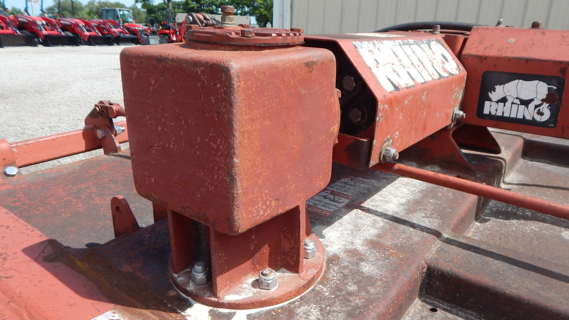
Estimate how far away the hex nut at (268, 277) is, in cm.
67.0
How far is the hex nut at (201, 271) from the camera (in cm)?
67.8
